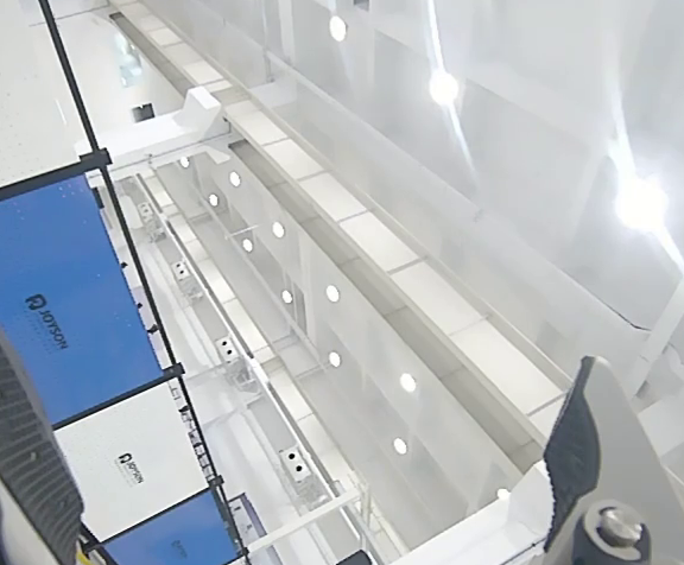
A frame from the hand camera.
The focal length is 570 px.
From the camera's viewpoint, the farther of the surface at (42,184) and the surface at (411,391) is the surface at (411,391).
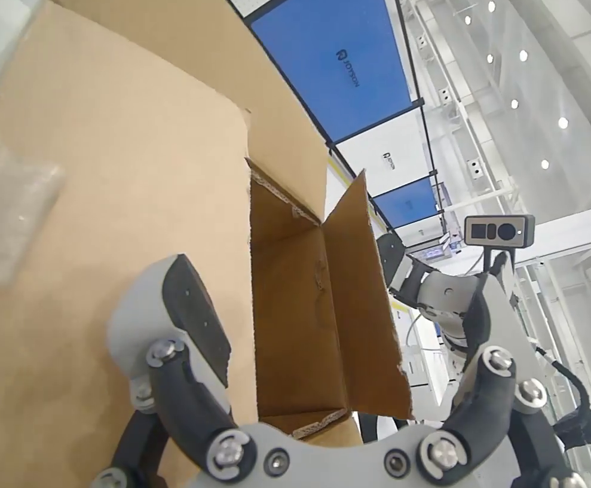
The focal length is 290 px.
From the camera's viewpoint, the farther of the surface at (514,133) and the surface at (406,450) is the surface at (514,133).
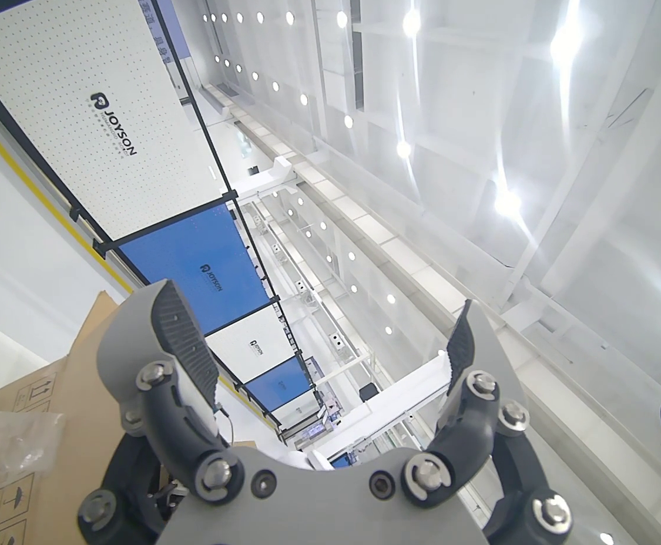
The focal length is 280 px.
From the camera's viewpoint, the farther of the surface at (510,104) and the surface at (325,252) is the surface at (325,252).
